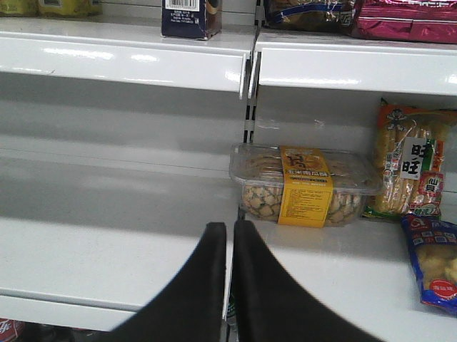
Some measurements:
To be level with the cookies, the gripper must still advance 9.5 inches.
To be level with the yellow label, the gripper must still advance 14.8 inches.
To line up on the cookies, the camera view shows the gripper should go up.
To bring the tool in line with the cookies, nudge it left.
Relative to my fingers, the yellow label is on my right.
